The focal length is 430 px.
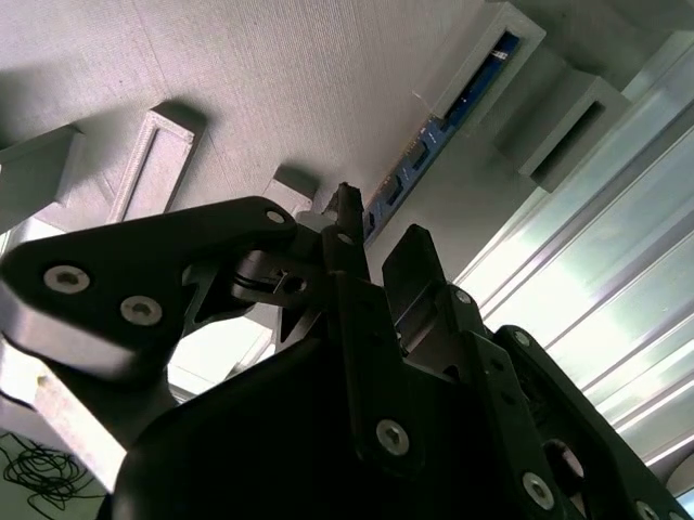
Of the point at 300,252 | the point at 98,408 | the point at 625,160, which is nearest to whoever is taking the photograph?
the point at 98,408

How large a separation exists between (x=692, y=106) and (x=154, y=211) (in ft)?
0.675

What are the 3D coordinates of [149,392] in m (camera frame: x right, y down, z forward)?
(-0.031, 0.021, 0.068)

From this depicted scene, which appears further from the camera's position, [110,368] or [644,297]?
[644,297]

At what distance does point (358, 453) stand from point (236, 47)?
0.135 meters

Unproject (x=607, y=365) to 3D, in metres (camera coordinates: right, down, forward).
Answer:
(0.136, 0.056, 0.221)

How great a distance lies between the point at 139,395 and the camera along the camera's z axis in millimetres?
66

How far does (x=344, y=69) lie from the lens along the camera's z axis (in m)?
0.147

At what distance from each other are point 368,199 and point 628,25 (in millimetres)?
104

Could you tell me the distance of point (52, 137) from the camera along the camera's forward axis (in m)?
0.150

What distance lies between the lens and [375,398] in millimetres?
69

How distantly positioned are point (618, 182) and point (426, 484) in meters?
0.160

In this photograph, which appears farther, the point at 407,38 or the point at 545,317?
the point at 545,317

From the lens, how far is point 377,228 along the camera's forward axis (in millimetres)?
150

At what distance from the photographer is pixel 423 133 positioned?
15.2cm

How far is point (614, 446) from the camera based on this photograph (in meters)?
0.087

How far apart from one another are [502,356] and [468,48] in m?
0.091

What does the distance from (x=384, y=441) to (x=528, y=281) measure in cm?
15.5

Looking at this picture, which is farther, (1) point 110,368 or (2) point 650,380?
(2) point 650,380

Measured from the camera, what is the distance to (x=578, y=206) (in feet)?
0.580

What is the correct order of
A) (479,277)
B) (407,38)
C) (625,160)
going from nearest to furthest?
(407,38)
(625,160)
(479,277)

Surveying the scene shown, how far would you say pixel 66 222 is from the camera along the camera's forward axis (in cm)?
17.9

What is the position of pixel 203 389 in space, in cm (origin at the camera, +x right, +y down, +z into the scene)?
(-7.9, 7.3, 23.7)
